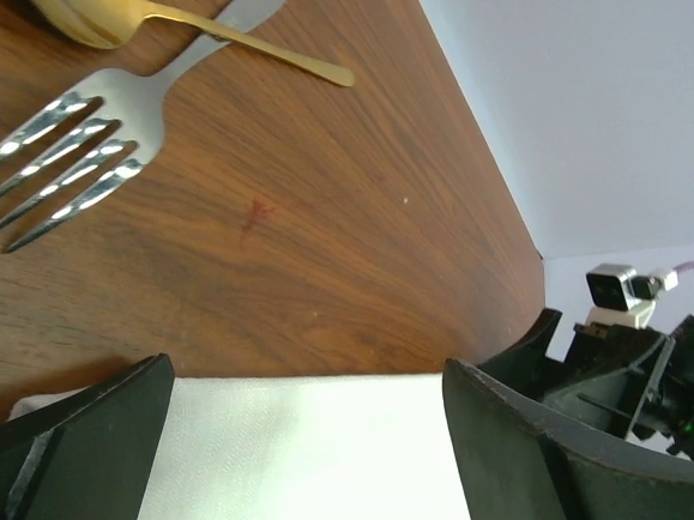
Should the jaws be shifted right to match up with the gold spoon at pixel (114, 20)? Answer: no
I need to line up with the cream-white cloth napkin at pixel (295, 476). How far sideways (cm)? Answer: 0.8 cm to the left
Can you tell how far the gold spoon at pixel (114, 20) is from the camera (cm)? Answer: roughly 14.2 cm
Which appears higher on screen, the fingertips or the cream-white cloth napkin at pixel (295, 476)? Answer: the fingertips
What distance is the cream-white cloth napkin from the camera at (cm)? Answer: roughly 21.5 cm
